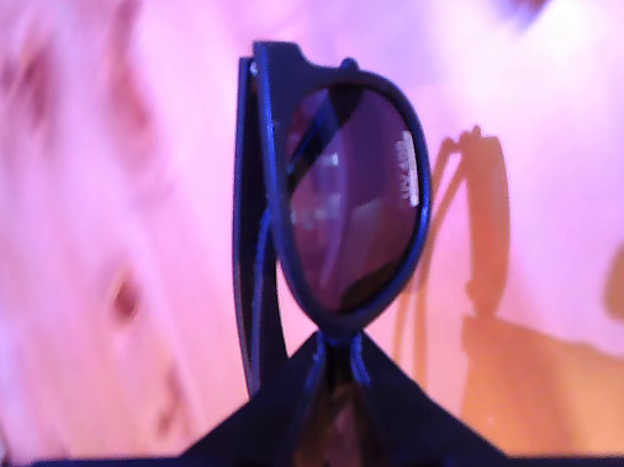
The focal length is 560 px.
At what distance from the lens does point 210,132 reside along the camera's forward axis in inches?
10.15

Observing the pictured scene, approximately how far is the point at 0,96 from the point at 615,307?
1.145ft

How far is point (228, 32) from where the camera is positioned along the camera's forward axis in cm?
24.1

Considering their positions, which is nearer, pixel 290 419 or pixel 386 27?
pixel 290 419

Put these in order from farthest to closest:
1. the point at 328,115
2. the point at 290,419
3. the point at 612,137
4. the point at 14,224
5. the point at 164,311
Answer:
1. the point at 14,224
2. the point at 164,311
3. the point at 612,137
4. the point at 328,115
5. the point at 290,419

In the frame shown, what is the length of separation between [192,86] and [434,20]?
0.385 feet

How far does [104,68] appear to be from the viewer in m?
0.29

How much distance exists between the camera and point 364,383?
104 millimetres

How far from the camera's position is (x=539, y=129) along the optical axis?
18.1cm

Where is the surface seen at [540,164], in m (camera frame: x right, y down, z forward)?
(0.075, -0.023, 0.183)

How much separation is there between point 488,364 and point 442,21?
0.406 feet

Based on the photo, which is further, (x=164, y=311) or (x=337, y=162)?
(x=164, y=311)

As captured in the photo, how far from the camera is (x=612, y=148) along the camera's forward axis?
171 mm

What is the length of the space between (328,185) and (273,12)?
0.441 feet

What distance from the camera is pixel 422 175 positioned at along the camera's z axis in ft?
0.43

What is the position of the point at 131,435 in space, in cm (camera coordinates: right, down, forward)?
(-10.7, 11.9, 33.4)

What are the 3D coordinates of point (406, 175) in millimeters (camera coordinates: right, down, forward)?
(22, -14, 131)

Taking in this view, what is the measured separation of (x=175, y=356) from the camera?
0.30 metres

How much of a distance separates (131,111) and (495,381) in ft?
0.69

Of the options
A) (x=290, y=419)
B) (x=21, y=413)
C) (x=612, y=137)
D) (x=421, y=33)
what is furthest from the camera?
(x=21, y=413)

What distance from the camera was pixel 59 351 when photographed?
0.36 meters

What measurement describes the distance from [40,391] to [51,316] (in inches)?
2.43
